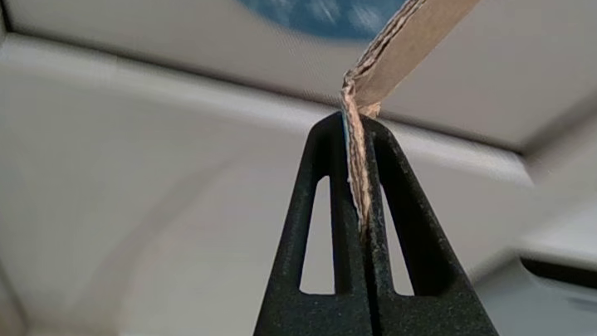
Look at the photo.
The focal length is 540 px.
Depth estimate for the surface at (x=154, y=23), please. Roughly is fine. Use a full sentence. Seen from the camera, the surface at (x=154, y=23) lies at a depth of 235 mm.
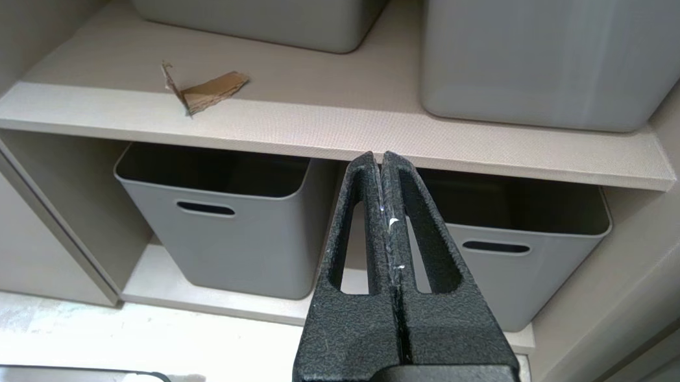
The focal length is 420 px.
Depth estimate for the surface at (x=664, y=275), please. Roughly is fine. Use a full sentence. Seen from the camera, the surface at (x=664, y=275) lies at a depth of 441 mm.
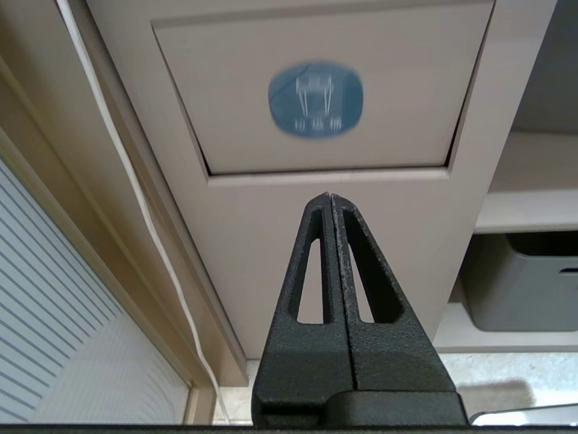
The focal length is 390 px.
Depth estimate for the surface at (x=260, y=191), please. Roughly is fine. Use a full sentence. Seen from the camera, the surface at (x=260, y=191) lies at a depth of 506 mm.
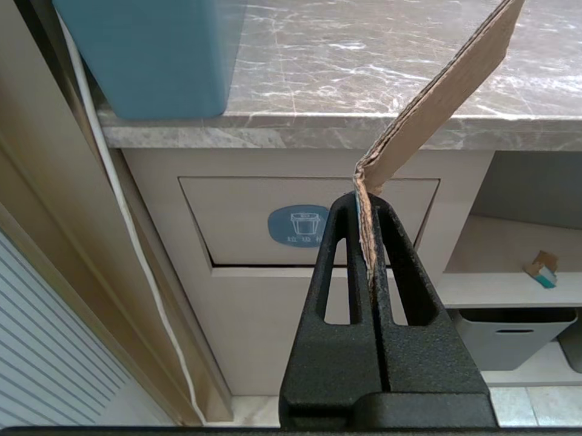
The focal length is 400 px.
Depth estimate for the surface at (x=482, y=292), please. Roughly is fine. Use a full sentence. Seen from the camera, the surface at (x=482, y=292) lies at a depth of 685 mm.
